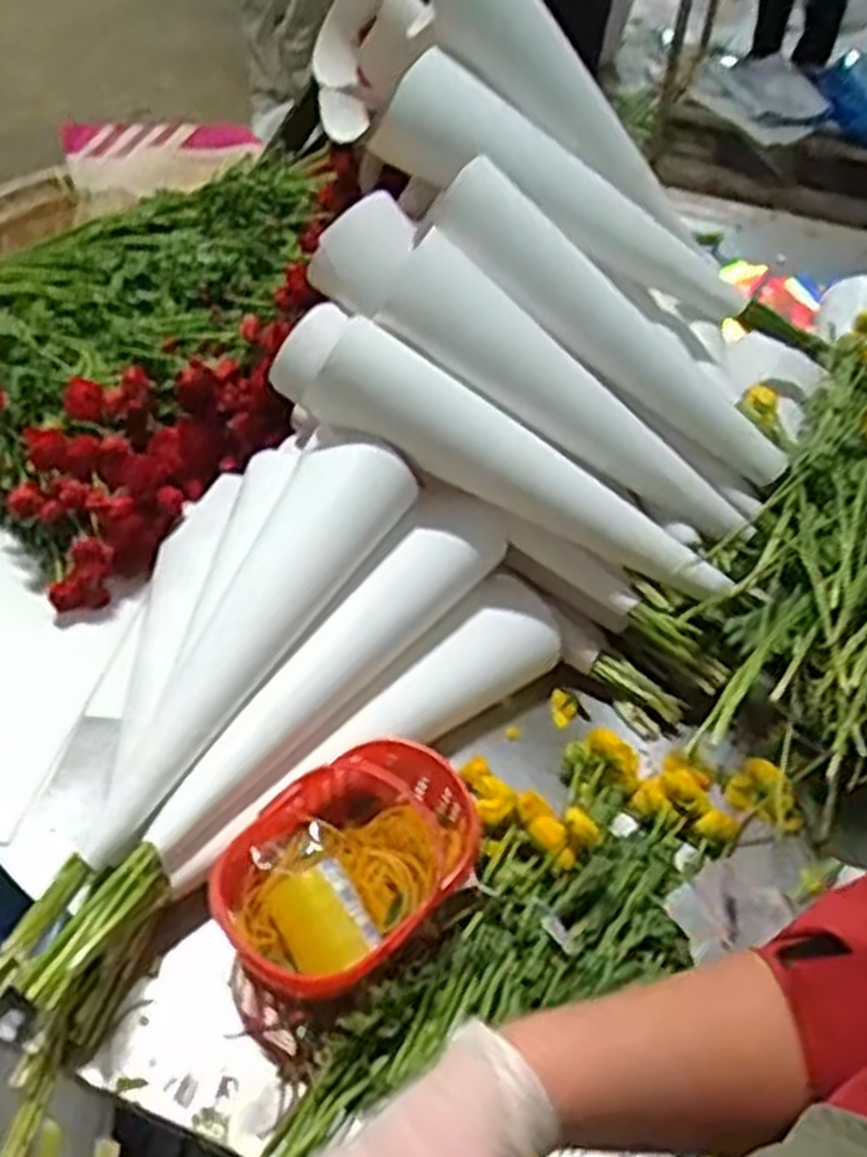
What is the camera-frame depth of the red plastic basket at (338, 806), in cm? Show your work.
Edges: (450, 764), (245, 969)
True span parallel to the image plane ~ 21.7 cm
Span in pixels = sqrt((450 - 245)**2 + (969 - 764)**2) = 290 px
Focal length ~ 980 px
Distance = focal length * true span / span in pixels = 980 * 21.7 / 290 = 73.3 cm
